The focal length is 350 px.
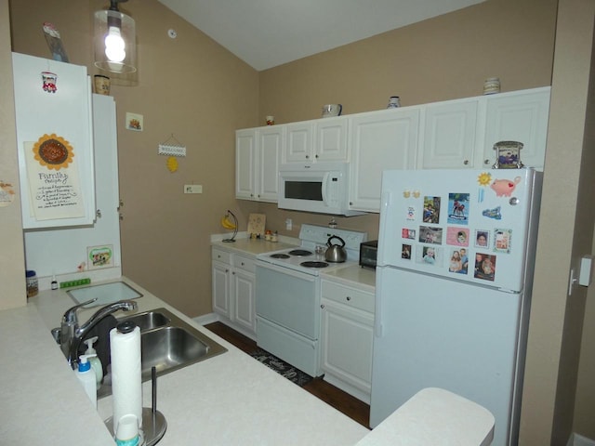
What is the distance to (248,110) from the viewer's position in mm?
3992

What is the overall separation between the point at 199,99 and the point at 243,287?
1.94 m

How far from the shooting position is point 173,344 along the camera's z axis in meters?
1.63

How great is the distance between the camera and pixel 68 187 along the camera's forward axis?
1463 mm

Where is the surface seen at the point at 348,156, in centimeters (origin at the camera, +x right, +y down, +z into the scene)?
(40, -53, 281)

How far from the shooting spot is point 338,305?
2580mm

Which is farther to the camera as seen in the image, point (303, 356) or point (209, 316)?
point (209, 316)

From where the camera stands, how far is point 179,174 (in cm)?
350

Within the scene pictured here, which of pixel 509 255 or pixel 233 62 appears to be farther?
pixel 233 62

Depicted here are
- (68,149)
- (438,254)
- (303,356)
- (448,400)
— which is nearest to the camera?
(448,400)

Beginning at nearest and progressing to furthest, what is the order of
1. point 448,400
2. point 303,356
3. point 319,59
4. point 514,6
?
point 448,400 → point 514,6 → point 303,356 → point 319,59

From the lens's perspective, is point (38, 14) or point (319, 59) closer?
point (38, 14)

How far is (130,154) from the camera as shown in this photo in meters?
3.17

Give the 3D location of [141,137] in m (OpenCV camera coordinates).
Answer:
(-1.42, -0.78, 3.22)

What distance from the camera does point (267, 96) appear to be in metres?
3.94

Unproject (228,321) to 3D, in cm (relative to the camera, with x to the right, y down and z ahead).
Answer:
(-75, 107, 382)

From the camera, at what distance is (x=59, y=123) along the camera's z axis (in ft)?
4.69

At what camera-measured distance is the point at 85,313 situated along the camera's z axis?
5.67 ft

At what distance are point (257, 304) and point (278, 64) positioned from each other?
8.19 feet

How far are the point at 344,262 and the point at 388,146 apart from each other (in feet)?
3.45

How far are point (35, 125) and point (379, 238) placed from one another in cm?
174

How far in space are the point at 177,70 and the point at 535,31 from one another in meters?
2.90

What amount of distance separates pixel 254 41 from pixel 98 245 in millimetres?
2438
